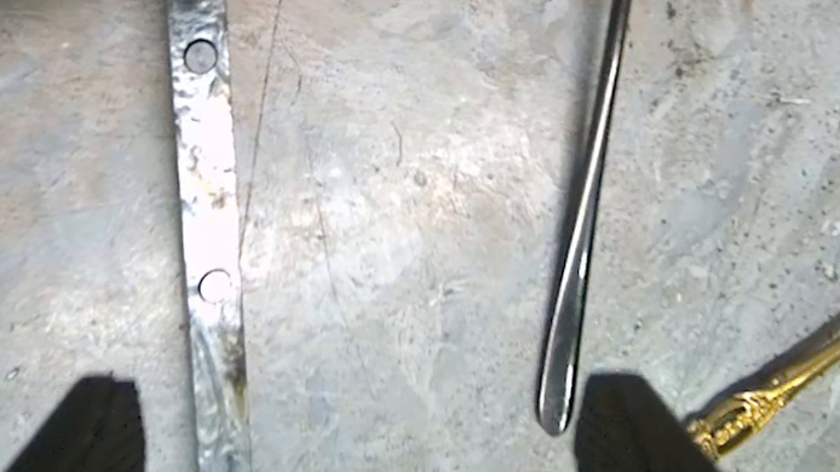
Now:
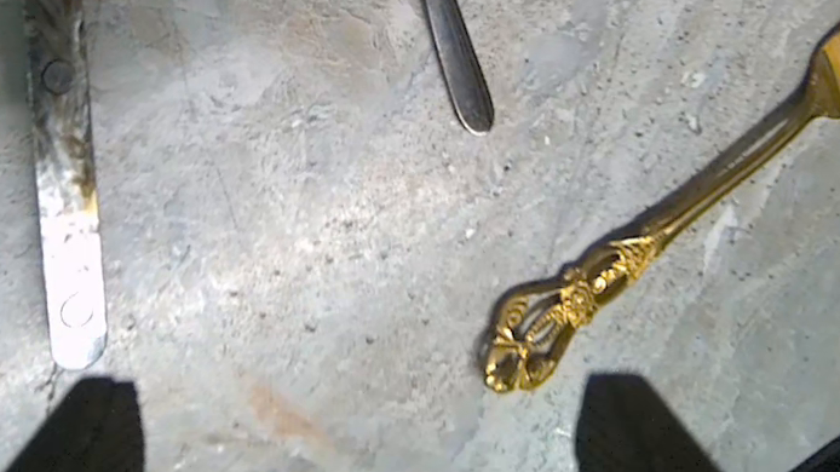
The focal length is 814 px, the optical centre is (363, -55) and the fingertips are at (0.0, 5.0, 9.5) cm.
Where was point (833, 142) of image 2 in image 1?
out of view
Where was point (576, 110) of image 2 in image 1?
[710, 267]
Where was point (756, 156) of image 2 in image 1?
out of view
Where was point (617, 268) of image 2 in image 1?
[743, 420]
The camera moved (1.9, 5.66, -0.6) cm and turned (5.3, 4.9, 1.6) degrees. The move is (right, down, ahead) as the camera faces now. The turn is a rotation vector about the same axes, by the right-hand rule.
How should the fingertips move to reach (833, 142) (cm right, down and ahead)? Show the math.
Same point in image 1: out of view, so can't triangulate
Estimated depth ≈ 26.7 cm
Right of the camera ≈ 15.5 cm
Down from the camera ≈ 6.0 cm
Offset = (right, down, depth) − fingertips = (15.5, 6.0, 26.7) − (0.0, 5.0, 9.5) = (15.5, 1.0, 17.2) cm
Would the fingertips close on that exact spot? no
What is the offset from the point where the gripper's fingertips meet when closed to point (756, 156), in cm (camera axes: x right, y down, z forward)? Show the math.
Same point in image 1: out of view, so can't triangulate
Estimated depth ≈ 24.4 cm
Right of the camera ≈ 11.8 cm
Down from the camera ≈ 5.9 cm
Offset = (right, down, depth) − fingertips = (11.8, 5.9, 24.4) − (0.0, 5.0, 9.5) = (11.8, 0.9, 14.9) cm
Would the fingertips close on that exact spot? no
